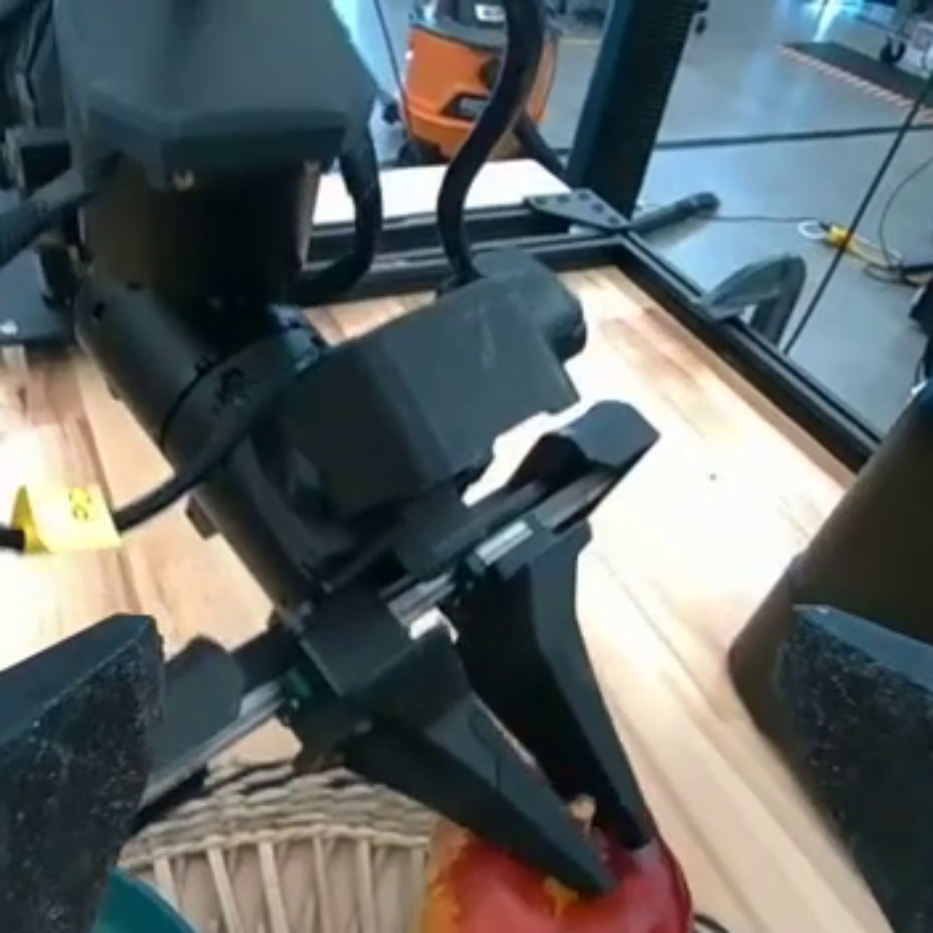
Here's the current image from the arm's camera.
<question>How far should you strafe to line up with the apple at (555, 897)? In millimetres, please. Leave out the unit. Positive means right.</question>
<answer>25</answer>
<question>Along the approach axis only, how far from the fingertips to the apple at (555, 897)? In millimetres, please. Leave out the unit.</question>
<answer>58</answer>
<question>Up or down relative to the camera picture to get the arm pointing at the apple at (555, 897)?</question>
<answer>down</answer>
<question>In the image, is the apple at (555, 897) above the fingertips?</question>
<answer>no</answer>
